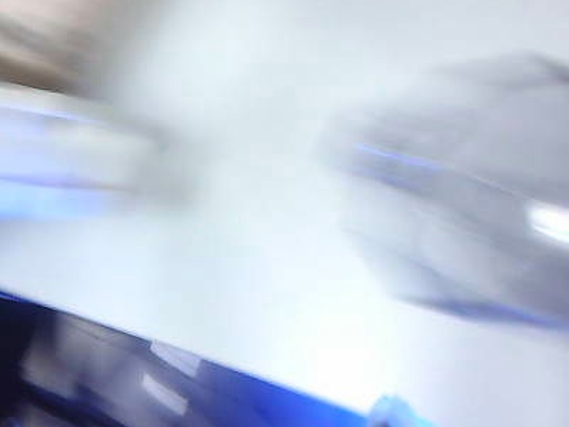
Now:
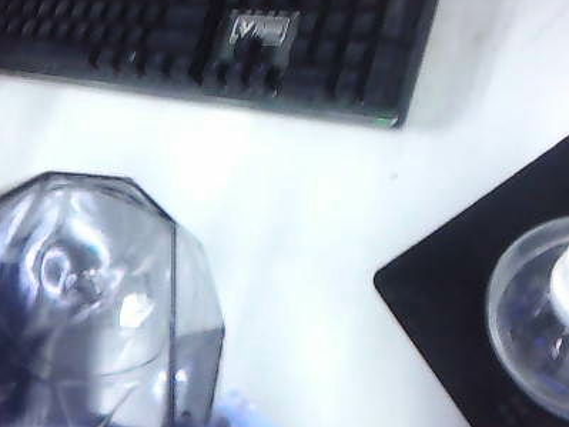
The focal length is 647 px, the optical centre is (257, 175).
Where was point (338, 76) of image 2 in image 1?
out of view
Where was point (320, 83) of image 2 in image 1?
out of view
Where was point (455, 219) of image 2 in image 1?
out of view
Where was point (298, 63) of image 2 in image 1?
out of view
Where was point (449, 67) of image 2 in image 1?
out of view
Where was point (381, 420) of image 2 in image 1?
out of view
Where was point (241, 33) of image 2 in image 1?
out of view
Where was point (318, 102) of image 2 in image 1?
out of view
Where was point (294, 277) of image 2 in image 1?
out of view
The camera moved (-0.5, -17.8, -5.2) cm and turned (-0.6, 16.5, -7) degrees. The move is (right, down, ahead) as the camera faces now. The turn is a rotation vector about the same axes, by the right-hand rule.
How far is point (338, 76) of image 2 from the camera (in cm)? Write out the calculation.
Same point in image 1: out of view, so can't triangulate
Estimated depth ≈ 39.5 cm
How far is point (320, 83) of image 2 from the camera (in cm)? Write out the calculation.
Same point in image 1: out of view, so can't triangulate
Estimated depth ≈ 39.9 cm
